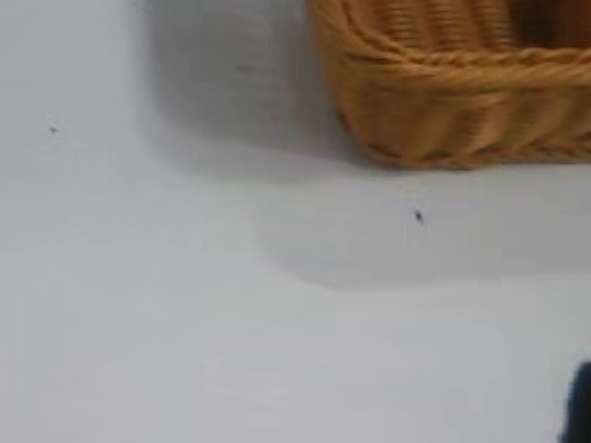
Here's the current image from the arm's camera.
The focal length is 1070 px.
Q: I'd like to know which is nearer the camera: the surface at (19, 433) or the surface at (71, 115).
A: The surface at (19, 433)
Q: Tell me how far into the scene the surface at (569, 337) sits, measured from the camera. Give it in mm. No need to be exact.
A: About 408 mm
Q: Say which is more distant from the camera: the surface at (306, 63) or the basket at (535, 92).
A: The surface at (306, 63)
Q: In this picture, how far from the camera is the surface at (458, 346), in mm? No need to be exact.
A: About 398 mm
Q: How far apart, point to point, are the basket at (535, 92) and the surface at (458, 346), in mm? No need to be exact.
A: About 95 mm
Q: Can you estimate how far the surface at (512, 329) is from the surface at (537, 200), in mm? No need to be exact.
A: About 65 mm
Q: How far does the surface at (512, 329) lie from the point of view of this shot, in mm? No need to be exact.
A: About 406 mm
